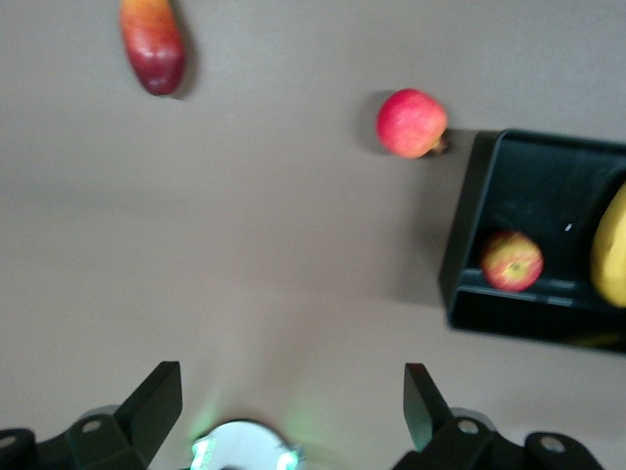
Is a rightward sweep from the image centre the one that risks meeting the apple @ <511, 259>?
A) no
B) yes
B) yes
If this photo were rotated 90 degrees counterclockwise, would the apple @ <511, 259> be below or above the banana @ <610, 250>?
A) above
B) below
B) below
